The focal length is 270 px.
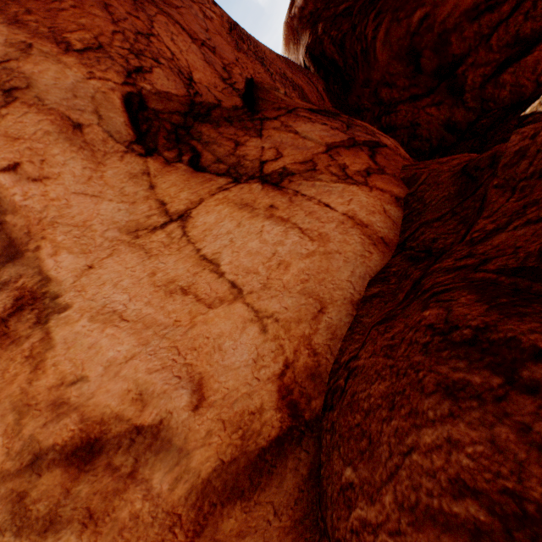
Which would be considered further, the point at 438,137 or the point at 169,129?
the point at 438,137

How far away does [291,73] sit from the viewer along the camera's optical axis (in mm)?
9992

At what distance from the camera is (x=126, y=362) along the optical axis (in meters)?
3.09

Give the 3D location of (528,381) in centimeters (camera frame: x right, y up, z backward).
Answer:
(128, -55, -134)

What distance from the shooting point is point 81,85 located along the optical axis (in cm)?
457

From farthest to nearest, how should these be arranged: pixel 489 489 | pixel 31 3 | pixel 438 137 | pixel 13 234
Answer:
pixel 438 137 > pixel 31 3 > pixel 13 234 > pixel 489 489

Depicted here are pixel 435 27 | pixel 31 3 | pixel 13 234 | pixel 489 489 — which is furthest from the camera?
pixel 435 27

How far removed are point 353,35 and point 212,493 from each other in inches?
649

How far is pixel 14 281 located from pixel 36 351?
3.37 ft

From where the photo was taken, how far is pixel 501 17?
9.17 metres

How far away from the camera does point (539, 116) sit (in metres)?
8.36

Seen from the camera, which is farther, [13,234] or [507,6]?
[507,6]

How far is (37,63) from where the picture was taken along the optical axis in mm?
4375

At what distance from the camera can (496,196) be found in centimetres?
256

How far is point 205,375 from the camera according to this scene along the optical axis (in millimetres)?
3207

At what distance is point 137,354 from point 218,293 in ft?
3.83

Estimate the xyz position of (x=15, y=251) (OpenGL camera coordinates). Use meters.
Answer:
(-3.38, 0.25, -3.59)

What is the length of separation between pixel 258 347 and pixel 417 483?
209 cm

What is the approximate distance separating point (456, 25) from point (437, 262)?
488 inches

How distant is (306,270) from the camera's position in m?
3.77

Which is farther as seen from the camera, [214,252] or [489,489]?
[214,252]

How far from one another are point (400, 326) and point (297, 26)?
16989 millimetres

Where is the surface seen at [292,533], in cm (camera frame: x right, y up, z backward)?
(25, -302, -313)
